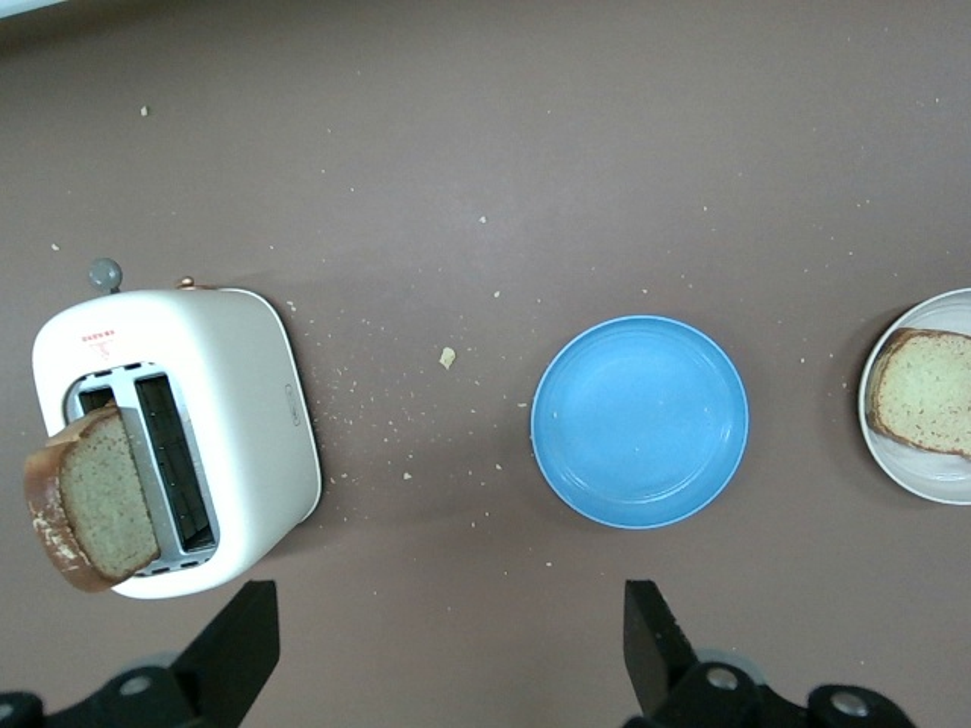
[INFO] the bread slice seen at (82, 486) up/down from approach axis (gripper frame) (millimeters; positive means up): -26
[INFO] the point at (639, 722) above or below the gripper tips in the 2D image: below
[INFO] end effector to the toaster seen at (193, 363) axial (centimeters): 24
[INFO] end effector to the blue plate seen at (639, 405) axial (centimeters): 39
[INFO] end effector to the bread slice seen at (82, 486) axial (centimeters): 19
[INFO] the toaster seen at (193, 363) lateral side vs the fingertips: left
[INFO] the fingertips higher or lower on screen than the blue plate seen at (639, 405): lower
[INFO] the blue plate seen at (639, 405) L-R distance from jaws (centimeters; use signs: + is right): +15
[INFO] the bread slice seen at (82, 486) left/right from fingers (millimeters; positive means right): -240
